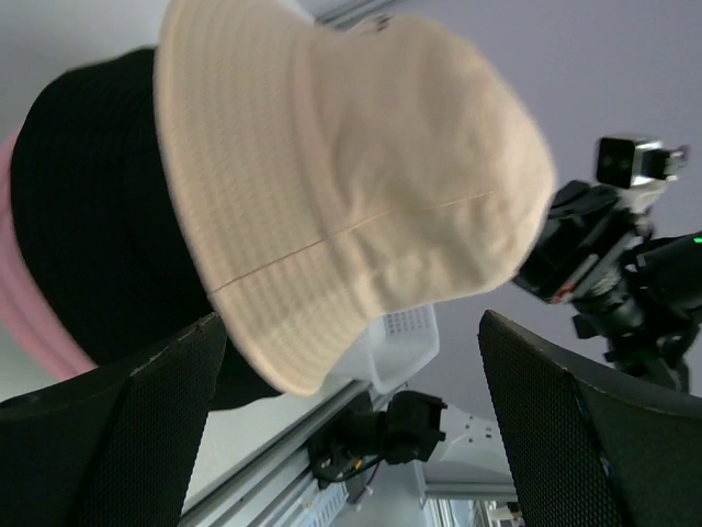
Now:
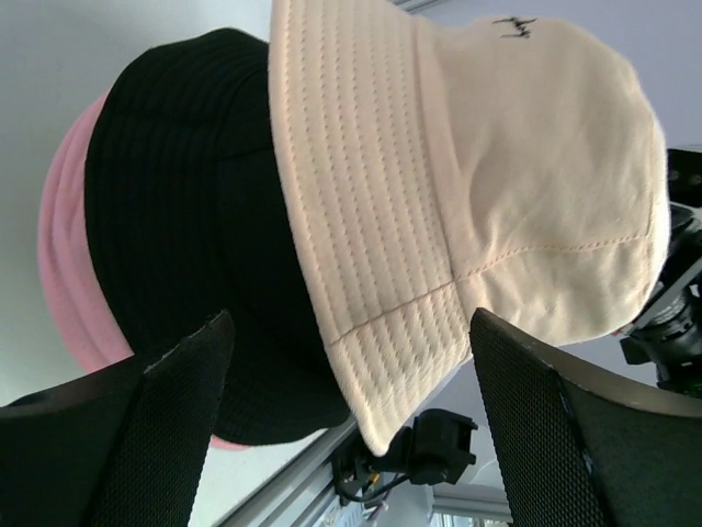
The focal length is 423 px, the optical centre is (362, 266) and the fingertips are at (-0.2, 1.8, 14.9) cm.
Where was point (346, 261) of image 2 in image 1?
[225, 224]
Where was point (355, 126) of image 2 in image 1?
[231, 116]
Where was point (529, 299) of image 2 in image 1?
[401, 254]
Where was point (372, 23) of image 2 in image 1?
[252, 31]
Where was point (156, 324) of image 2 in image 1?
[86, 304]
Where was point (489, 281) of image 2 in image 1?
[359, 238]
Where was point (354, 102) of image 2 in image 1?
[231, 96]
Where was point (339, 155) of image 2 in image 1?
[216, 139]
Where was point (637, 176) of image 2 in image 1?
[473, 139]
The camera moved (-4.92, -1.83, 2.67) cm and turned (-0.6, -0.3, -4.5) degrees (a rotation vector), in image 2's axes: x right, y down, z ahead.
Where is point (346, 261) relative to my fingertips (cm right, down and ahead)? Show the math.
Same point in image 1: (225, 224)
Lens distortion: small
With the camera's turn undone = (225, 224) rotated by (0.6, 0.3, 4.5) degrees = (231, 209)
Parallax in x = 231 − 346 = -115 px
Pixels from centre = 231 − 362 = -131 px
Depth = (focal length × move right − pixels from centre × move ahead) ÷ parallax = (423 × (-4.92) − (-131) × 2.67) ÷ (-115) = (-2081.16 − (-349.77)) ÷ (-115) = -1731.39 ÷ (-115) = 15.1 cm
Right of the camera = (x − centre x) × depth ÷ focal length = (346 − 362) × 15.1 ÷ 423 = -0.6 cm
Down from the camera = (y − centre y) × depth ÷ focal length = (261 − 266) × 15.1 ÷ 423 = -0.2 cm
From the fingertips = (right, down, depth) − fingertips = (-0.6, -0.2, 15.1) − (-0.2, 1.8, 14.9) = (-0.4, -2.0, 0.2) cm
If I closed now, would that point be between the fingertips? no
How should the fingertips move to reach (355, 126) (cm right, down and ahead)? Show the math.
Same point in image 1: (231, 116)
Lens distortion: small
With the camera's turn undone = (231, 116) rotated by (0.6, 0.3, 4.5) degrees = (245, 101)
Parallax in x = 245 − 355 = -110 px
Pixels from centre = 245 − 362 = -117 px
Depth = (focal length × move right − pixels from centre × move ahead) ÷ parallax = (423 × (-4.92) − (-117) × 2.67) ÷ (-110) = (-2081.16 − (-312.39)) ÷ (-110) = -1768.77 ÷ (-110) = 16.1 cm
Right of the camera = (x − centre x) × depth ÷ focal length = (355 − 362) × 16.1 ÷ 423 = -0.3 cm
Down from the camera = (y − centre y) × depth ÷ focal length = (126 − 266) × 16.1 ÷ 423 = -5.3 cm
From the fingertips = (right, down, depth) − fingertips = (-0.3, -5.3, 16.1) − (-0.2, 1.8, 14.9) = (-0.1, -7.1, 1.2) cm
If I closed now, would that point be between the fingertips? no
